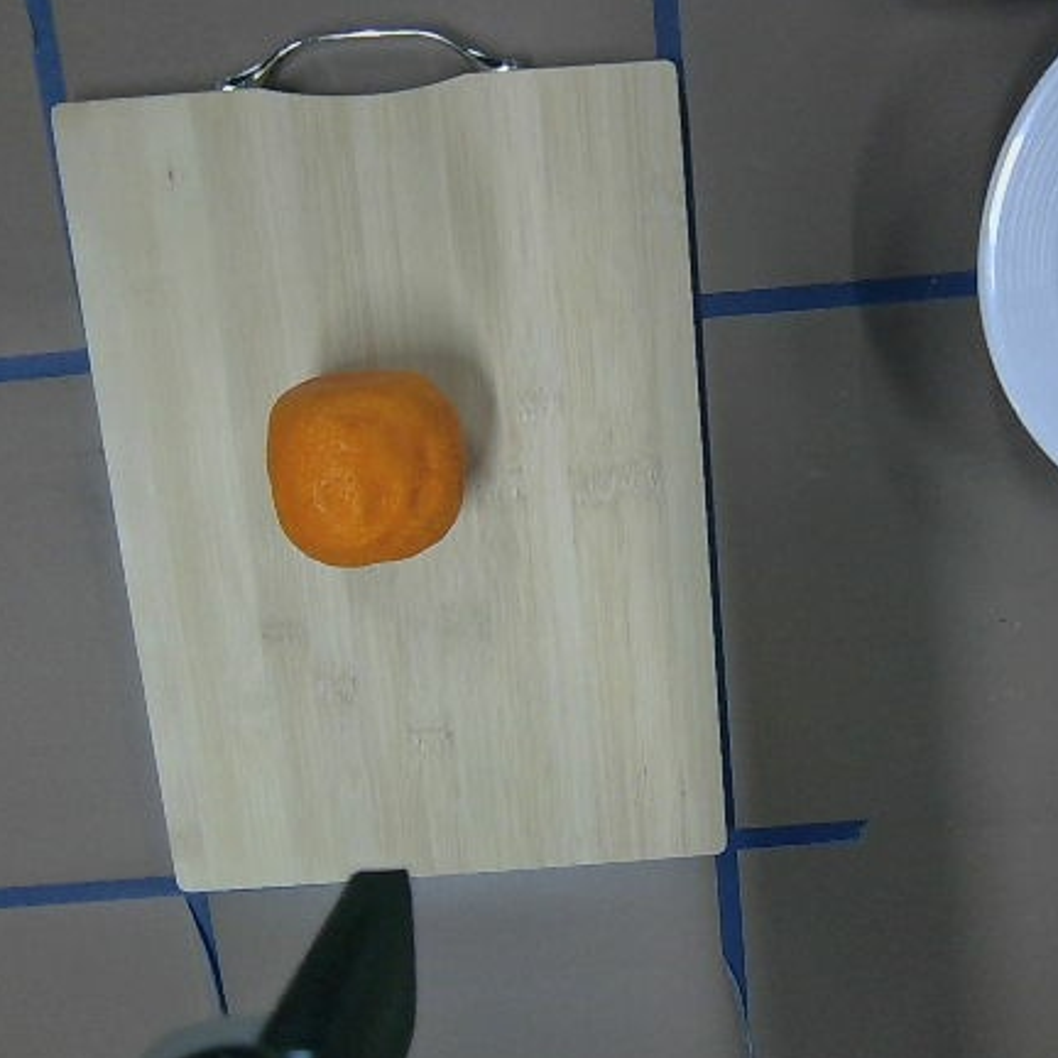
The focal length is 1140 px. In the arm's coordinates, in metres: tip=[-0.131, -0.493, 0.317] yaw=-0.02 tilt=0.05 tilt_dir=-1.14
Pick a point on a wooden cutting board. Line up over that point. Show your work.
Wooden cutting board: pixel (483, 704)
Going straight down, the gripper lands at: (680, 510)
Gap right in the image ≈ -0.085 m
Gap up in the image ≈ -0.083 m
Image right, in the arm's axes = (cos(yaw), sin(yaw)) = (cos(-0.02), sin(-0.02)) = (1.000, -0.020)
Image up, in the arm's axes = (-sin(yaw), cos(yaw)) = (0.020, 1.000)
Move = gap right × image right + gap up × image up = -0.085 × (1.000, -0.020) + (-0.083) × (0.020, 1.000) = (-0.087, -0.081) m
New position = tip + move = (-0.131, -0.493) + (-0.087, -0.081) = (-0.218, -0.574) m
Distance to move = √((-0.087)² + (-0.081)²) = 0.119 m
Lined up to begin with (within 0.02 m)? 0.119 ≥ 0.02, so no
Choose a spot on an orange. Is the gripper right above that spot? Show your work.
Orange: pixel (363, 442)
Going straight down, the gripper lands at: (680, 510)
Gap right in the image ≈ -0.112 m
Gap up in the image ≈ 0.039 m
Image right, in the arm's axes = (cos(yaw), sin(yaw)) = (cos(-0.02), sin(-0.02)) = (1.000, -0.020)
Image up, in the arm's axes = (-sin(yaw), cos(yaw)) = (0.020, 1.000)
Move = gap right × image right + gap up × image up = -0.112 × (1.000, -0.020) + 0.039 × (0.020, 1.000) = (-0.111, 0.041) m
New position = tip + move = (-0.131, -0.493) + (-0.111, 0.041) = (-0.242, -0.452) m
Distance to move = √((-0.111)² + 0.041²) = 0.118 m
Lined up (within 0.02 m)? 0.118 ≥ 0.02, so no
